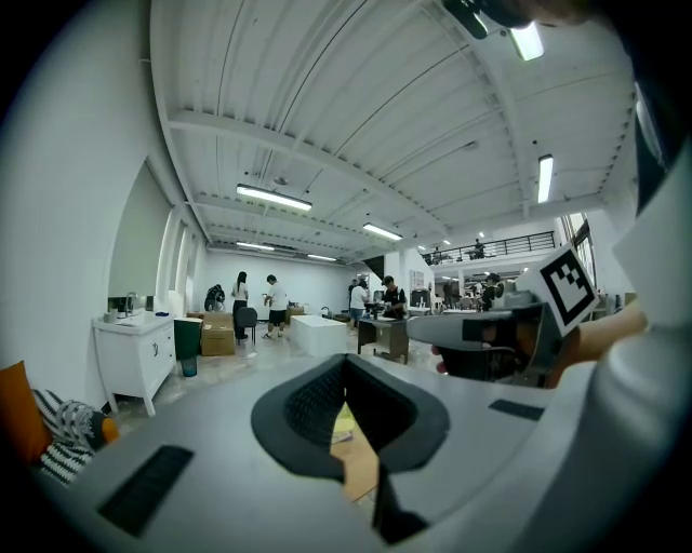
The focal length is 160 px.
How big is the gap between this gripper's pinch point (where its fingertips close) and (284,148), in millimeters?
2083

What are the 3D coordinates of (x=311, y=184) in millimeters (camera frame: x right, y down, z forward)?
(-512, -1489, 2398)

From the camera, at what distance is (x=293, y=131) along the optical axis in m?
1.418

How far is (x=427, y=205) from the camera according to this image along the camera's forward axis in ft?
9.425

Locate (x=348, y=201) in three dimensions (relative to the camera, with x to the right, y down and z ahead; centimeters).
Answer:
(9.2, -140.9, 289.9)

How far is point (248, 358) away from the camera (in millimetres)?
2366

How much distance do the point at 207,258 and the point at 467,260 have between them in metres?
8.742

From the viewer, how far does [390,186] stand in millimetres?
2404

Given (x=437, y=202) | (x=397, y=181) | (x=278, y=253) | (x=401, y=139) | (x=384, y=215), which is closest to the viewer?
(x=401, y=139)

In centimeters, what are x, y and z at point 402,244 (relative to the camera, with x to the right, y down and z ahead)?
(179.1, -96.3, 474.2)

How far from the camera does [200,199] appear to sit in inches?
92.39

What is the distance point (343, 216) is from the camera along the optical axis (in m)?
3.532

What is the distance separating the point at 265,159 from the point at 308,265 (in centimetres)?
420.3

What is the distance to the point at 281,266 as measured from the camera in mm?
5645

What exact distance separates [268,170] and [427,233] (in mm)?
4019

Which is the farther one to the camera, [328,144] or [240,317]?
[240,317]

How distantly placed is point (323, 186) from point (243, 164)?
1262 millimetres

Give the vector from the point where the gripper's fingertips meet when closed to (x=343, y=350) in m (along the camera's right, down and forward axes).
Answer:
(-0.018, 1.439, 2.986)

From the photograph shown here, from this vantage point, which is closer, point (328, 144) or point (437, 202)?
point (328, 144)

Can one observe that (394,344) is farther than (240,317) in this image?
No

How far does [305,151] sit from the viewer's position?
5.152 ft

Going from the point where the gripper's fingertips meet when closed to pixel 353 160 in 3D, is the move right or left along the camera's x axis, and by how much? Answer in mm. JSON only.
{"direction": "right", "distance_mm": 114}

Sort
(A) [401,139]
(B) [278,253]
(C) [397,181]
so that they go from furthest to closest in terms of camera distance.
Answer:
(B) [278,253] > (C) [397,181] > (A) [401,139]

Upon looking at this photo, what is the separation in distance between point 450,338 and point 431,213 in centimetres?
382.7

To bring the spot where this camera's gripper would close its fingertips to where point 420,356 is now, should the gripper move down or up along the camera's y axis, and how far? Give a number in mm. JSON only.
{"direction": "down", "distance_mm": 1453}

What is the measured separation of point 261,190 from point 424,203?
2.855 metres

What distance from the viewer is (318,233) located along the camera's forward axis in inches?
183.69
